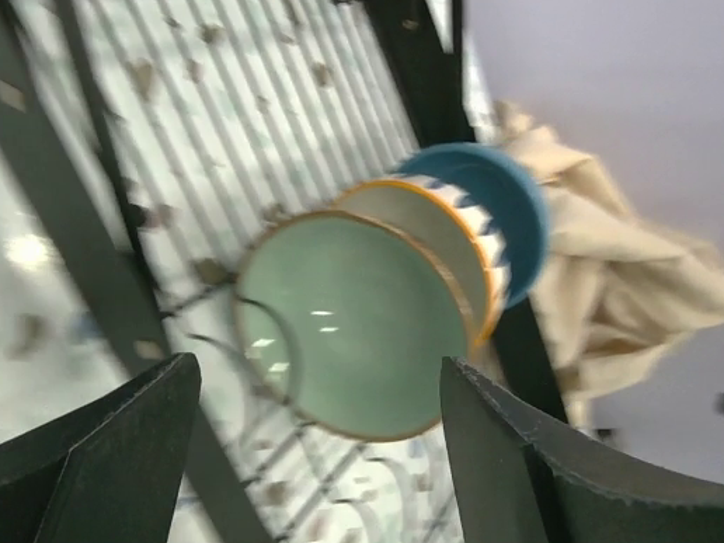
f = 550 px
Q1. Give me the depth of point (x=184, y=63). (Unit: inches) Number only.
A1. 11.5

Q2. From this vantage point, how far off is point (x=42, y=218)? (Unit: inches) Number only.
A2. 7.4

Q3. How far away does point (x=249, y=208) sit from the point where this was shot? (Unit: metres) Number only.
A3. 0.311

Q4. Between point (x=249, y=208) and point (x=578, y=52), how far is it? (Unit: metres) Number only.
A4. 0.427

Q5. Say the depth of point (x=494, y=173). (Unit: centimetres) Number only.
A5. 32.5

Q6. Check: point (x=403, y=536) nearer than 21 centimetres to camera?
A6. No

